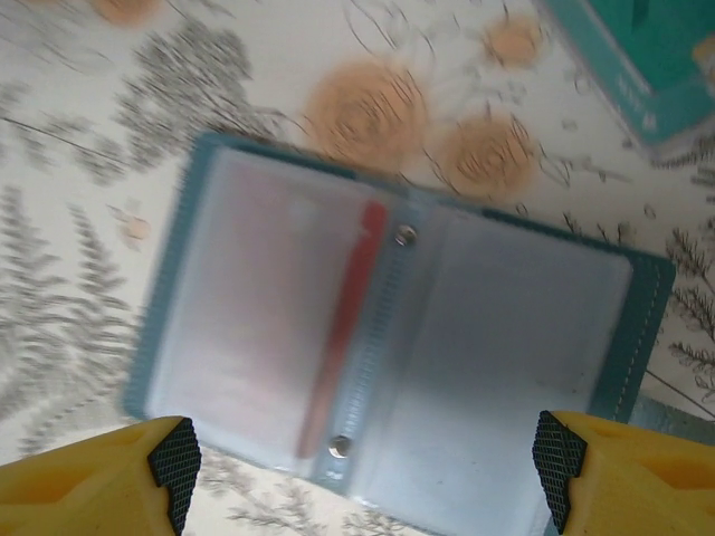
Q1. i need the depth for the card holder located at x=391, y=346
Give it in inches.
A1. The depth is 5.2 inches.

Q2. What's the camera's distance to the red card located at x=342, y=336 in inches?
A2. 5.3 inches from the camera.

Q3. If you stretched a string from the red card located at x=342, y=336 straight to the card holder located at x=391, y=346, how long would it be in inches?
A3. Best guess: 0.6 inches.

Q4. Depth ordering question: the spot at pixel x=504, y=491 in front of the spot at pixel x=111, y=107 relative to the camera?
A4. Yes.

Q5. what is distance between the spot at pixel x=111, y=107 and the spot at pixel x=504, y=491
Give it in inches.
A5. approx 7.4 inches

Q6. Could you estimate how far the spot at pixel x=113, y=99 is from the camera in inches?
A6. I'd say 6.4 inches.

